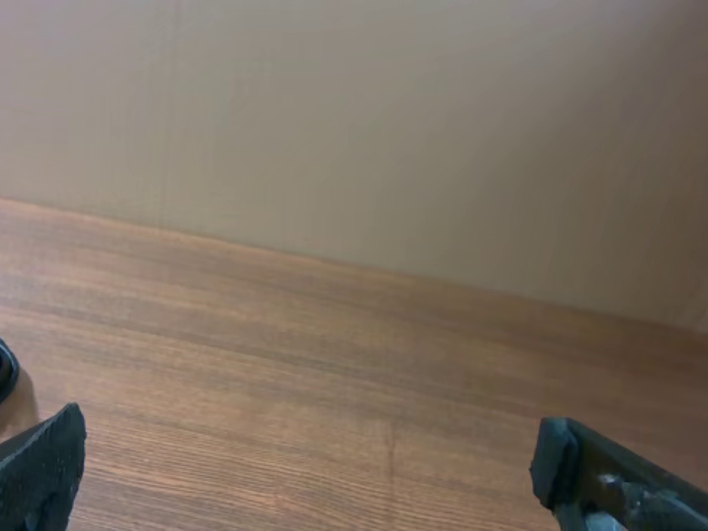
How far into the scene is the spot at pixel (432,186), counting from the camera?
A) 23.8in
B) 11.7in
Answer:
A
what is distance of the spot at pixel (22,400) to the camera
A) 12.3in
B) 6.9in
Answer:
A
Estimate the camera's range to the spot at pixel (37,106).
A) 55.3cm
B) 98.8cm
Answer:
A
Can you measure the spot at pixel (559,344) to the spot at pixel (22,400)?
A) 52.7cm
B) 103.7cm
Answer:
A
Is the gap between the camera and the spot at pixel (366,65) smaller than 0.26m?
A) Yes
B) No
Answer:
B
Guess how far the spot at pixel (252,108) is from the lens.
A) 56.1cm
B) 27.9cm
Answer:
A
